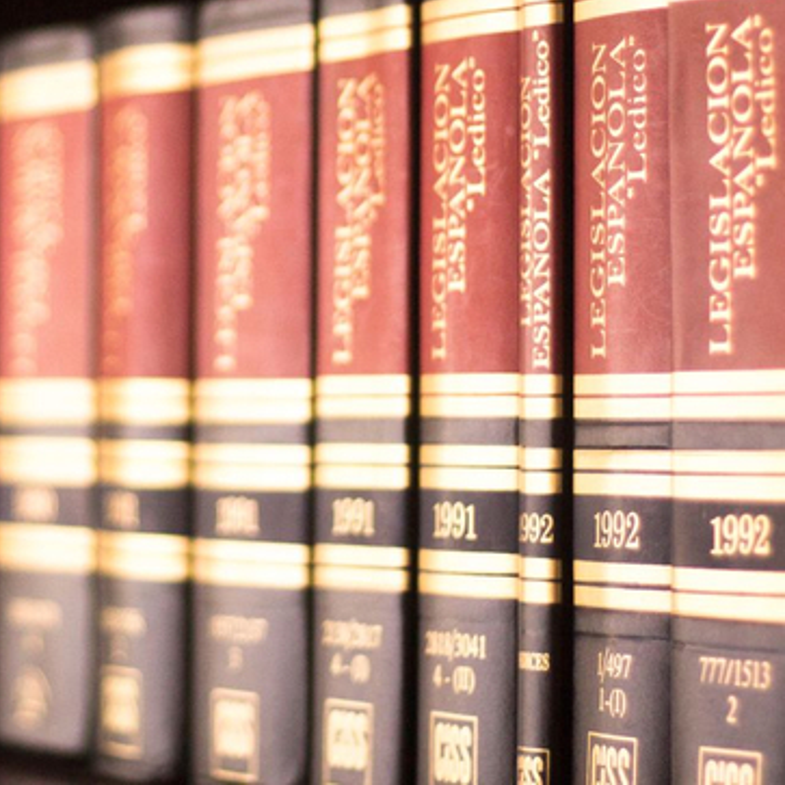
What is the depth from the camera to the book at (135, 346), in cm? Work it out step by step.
Opposite edges: (145, 10), (140, 779)
Actual span across the view ≈ 24.3 cm
Span in pixels = √((145 − 140)² + (779 − 10)²) = 769 px
Focal length ≈ 3570 px
Distance = focal length × actual span ÷ span in pixels = 3570 × 24.3 ÷ 769 = 112.8 cm
